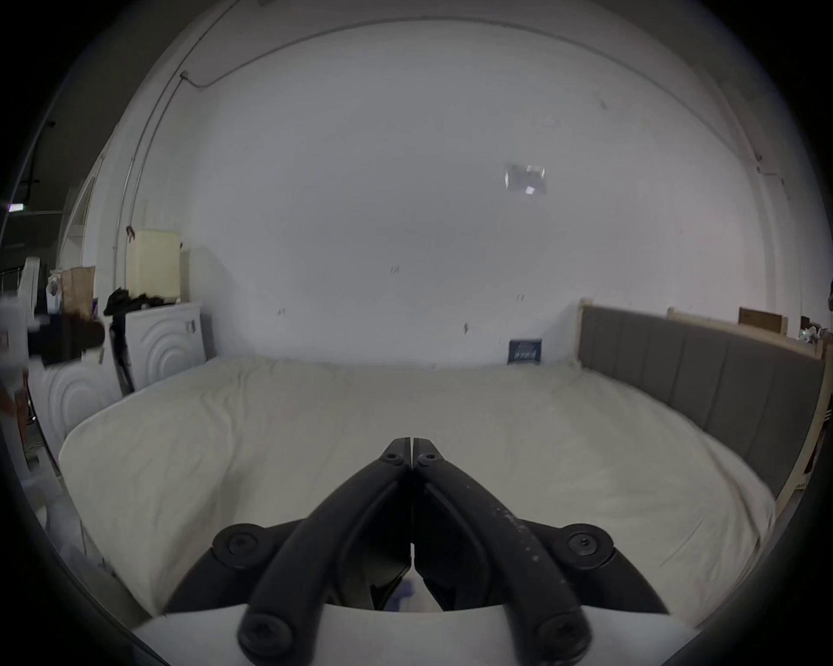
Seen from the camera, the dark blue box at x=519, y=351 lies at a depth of 1155 millimetres.
